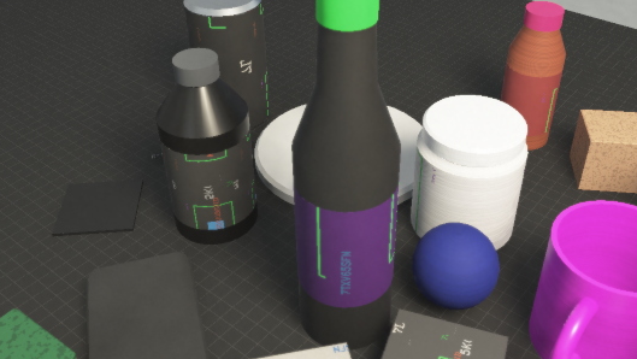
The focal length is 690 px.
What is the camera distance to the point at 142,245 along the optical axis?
1.699 ft

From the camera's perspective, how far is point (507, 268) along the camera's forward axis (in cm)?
49.2

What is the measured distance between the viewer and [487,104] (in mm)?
482

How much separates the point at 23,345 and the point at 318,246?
0.18 metres

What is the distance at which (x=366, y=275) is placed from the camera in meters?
0.40

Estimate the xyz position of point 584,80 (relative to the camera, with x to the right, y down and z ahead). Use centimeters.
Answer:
(27.2, -10.1, 69.3)

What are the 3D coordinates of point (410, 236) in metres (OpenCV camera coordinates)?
(0.069, 0.043, 0.519)

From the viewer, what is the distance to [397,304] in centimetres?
46.8

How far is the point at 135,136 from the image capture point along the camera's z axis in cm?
62.8

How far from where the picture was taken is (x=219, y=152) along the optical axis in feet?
1.53

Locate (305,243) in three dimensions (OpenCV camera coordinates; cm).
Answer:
(-0.8, 3.7, 39.8)

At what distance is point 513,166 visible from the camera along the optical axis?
1.494 ft

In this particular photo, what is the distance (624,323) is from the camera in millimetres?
375
